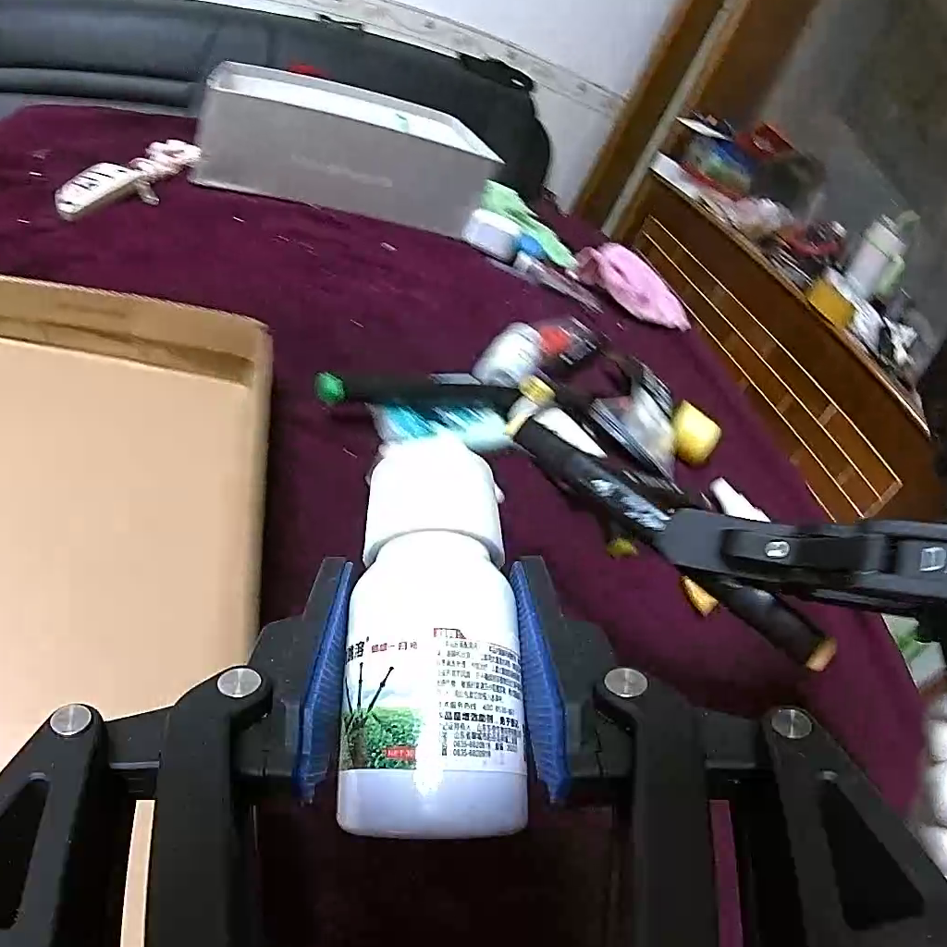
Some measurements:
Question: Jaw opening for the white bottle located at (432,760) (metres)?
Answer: 0.032 m

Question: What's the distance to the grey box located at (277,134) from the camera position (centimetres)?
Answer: 44.7 cm

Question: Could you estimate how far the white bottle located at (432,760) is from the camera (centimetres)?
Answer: 8.1 cm

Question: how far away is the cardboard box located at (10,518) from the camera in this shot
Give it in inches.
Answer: 7.5 in

